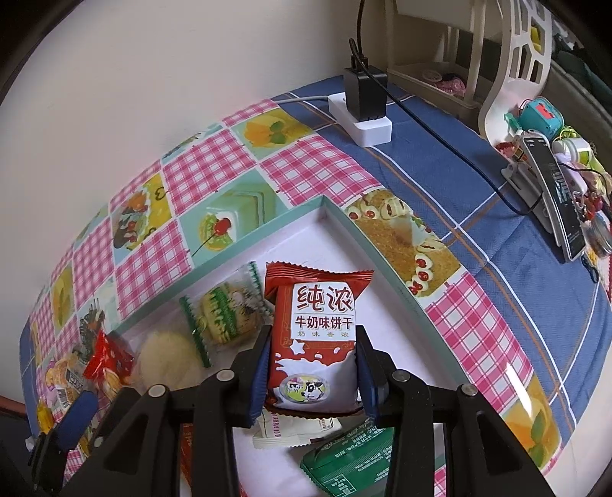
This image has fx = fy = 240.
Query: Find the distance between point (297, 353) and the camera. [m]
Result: I'd say 0.098 meters.
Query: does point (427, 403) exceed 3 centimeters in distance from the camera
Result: Yes
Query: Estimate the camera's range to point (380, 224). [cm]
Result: Depth: 20.7 centimeters.
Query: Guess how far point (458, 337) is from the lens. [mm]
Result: I'd say 157 millimeters.
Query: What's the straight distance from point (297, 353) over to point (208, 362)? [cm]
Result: Around 11.3 centimeters.
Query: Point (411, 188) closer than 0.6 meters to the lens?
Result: Yes
